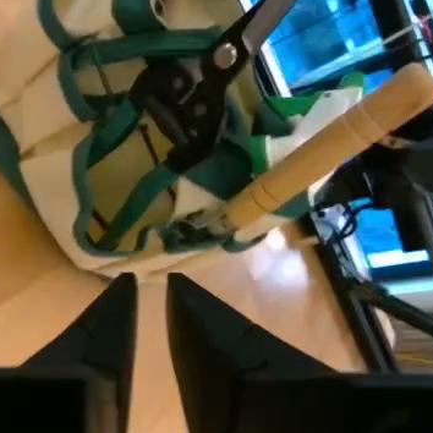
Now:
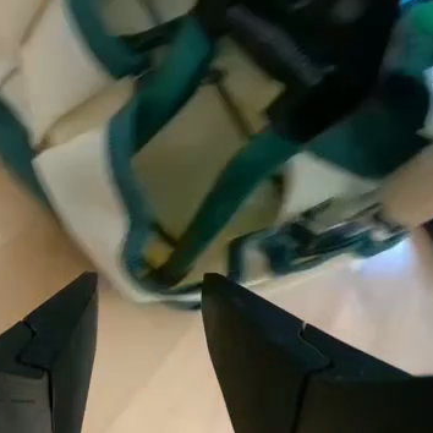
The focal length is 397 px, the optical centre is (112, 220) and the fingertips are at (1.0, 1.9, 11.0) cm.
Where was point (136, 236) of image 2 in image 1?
[83, 220]
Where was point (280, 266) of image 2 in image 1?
[171, 248]
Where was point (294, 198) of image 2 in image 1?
[180, 206]
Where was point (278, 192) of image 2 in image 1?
[172, 201]
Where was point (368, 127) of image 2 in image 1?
[223, 170]
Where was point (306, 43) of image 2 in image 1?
[181, 122]
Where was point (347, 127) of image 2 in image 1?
[210, 169]
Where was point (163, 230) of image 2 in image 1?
[100, 217]
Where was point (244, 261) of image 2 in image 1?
[147, 242]
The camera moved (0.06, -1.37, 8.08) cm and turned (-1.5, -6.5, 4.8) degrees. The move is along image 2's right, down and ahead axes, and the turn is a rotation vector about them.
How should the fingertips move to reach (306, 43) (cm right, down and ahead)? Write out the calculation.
Match in image 1: (181, 122)
Lens distortion: small
With the camera's turn undone = (181, 122) rotated by (1.5, 6.5, -4.8) degrees = (220, 101)
Parallax in x = 220 - 306 = -86 px
Pixels from centre = 220 - 112 = 108 px
Depth = (focal length × move right - pixels from centre × move ahead) / parallax = (397 × 0.06 - 108 × 8.08) / (-86) = (23.82 - 872.64) / (-86) = -848.82 / (-86) = 9.9 cm
Right of the camera = (x - centre x) × depth / focal length = (306 - 112) × 9.9 / 397 = 4.8 cm
Down from the camera = (y - centre y) × depth / focal length = (43 - 220) × 9.9 / 397 = -4.4 cm
Offset = (right, down, depth) - fingertips = (4.8, -4.4, 9.9) - (1.0, 1.9, 11.0) = (3.8, -6.3, -1.1) cm
Between the fingers? no
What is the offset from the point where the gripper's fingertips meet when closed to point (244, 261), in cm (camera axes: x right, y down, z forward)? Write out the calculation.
Match in image 1: (147, 242)
Lens distortion: small
With the camera's turn undone = (147, 242) rotated by (1.5, 6.5, -4.8) degrees = (194, 227)
Parallax in x = 194 - 244 = -50 px
Pixels from centre = 194 - 112 = 82 px
Depth = (focal length × move right - pixels from centre × move ahead) / parallax = (397 × 0.06 - 82 × 8.08) / (-50) = (23.82 - 662.56) / (-50) = -638.74 / (-50) = 12.8 cm
Right of the camera = (x - centre x) × depth / focal length = (244 - 112) × 12.8 / 397 = 4.3 cm
Down from the camera = (y - centre y) × depth / focal length = (261 - 220) × 12.8 / 397 = 1.3 cm
Offset = (right, down, depth) - fingertips = (4.3, 1.3, 12.8) - (1.0, 1.9, 11.0) = (3.3, -0.6, 1.8) cm
Between the fingers? no
